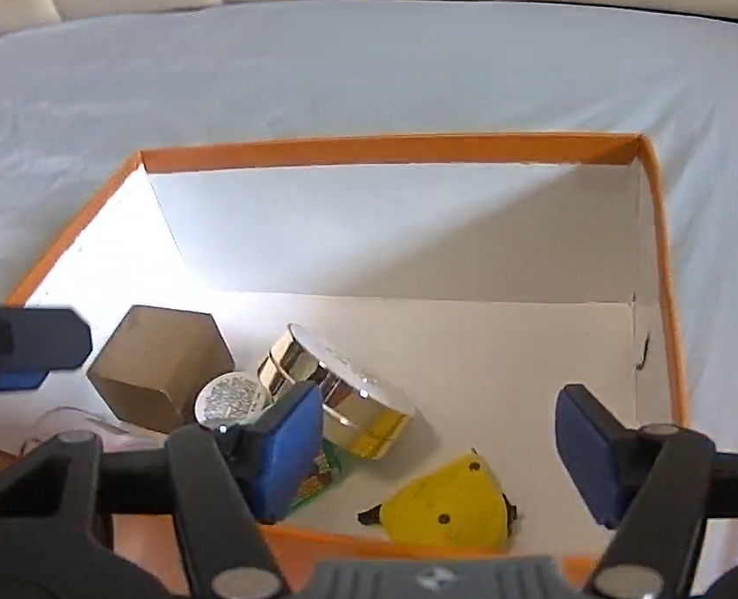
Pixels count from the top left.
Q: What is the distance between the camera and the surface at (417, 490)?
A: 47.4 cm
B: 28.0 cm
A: B
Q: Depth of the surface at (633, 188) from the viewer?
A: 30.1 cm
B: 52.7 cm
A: A
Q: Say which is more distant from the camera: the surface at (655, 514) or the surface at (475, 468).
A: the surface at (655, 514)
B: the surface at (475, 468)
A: B
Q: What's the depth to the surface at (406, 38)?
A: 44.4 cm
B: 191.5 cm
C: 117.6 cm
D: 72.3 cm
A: D
